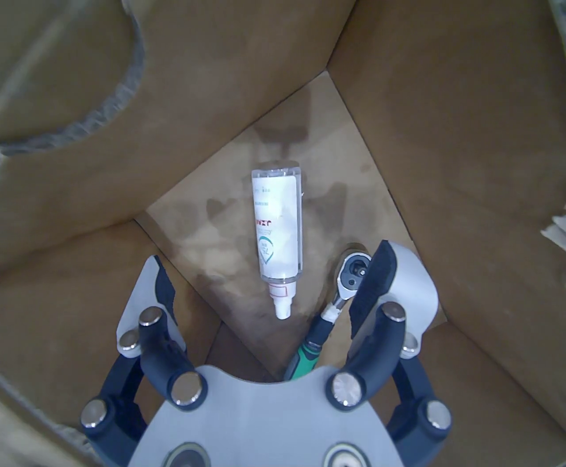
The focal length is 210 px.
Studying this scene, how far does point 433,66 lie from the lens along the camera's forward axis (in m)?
0.081

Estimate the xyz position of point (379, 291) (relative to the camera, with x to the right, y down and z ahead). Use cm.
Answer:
(4.3, 2.3, 8.6)

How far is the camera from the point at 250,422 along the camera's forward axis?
53 mm

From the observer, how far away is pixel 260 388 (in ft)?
0.193

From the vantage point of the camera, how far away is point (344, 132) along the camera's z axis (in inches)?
7.23

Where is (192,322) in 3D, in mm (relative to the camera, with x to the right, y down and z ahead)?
(-79, 85, 208)

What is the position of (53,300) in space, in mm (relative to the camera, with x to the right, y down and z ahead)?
(-127, 38, 118)

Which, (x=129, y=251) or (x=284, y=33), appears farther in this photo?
(x=129, y=251)

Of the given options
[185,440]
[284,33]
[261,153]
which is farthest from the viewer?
[261,153]

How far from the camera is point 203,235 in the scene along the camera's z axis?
21.6 centimetres

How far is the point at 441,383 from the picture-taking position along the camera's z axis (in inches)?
7.38

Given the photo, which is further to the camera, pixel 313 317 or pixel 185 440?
pixel 313 317

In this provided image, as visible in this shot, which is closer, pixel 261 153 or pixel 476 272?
pixel 476 272

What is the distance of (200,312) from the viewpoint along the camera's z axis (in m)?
0.226

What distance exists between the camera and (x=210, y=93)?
0.095m

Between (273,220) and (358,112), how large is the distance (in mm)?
111

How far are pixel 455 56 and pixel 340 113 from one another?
0.381 feet

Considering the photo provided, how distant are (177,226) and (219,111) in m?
0.131

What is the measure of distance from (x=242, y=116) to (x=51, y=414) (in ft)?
0.641

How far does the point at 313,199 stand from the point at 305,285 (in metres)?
0.092

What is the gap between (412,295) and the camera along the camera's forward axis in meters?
0.079

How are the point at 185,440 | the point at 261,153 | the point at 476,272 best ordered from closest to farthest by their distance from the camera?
the point at 185,440 → the point at 476,272 → the point at 261,153

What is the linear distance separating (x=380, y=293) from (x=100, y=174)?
0.134 m
